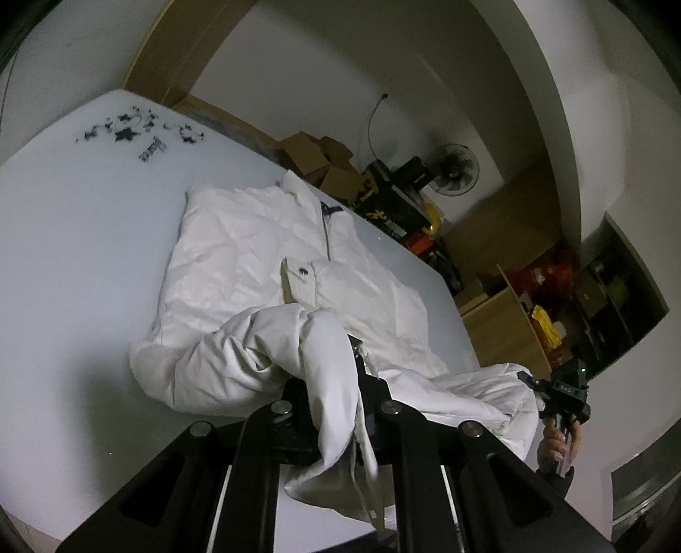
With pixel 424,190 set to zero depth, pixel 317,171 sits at -0.83 meters.
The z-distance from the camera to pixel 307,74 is 1.32 meters.
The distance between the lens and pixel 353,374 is 0.08 meters.
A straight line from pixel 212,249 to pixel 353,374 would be 0.29 meters long.
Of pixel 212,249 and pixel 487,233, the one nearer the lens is pixel 212,249.
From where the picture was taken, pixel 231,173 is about 0.50 meters away.
